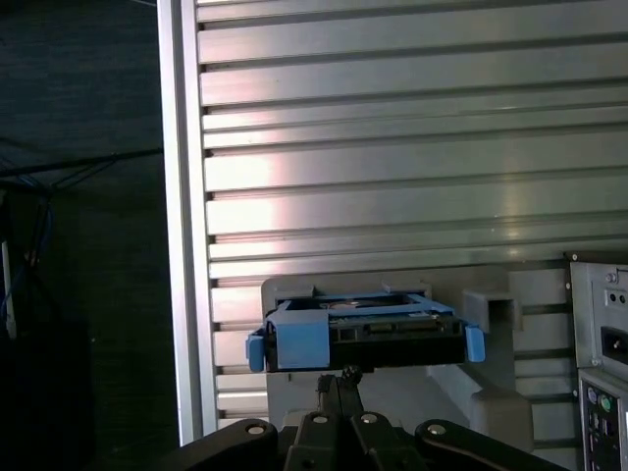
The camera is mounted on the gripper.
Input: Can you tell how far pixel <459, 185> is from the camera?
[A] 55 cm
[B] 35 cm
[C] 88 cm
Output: B
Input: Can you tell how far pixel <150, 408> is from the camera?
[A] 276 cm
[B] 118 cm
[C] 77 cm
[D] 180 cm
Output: B
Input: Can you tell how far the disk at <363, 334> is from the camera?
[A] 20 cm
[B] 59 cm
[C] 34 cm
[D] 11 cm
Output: A
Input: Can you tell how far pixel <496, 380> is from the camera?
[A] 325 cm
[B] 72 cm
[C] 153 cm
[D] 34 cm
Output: D
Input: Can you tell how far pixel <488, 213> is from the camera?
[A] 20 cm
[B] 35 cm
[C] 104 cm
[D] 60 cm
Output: B
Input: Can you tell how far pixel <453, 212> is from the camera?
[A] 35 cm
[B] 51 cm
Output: A
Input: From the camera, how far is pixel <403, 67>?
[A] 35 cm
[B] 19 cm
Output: A
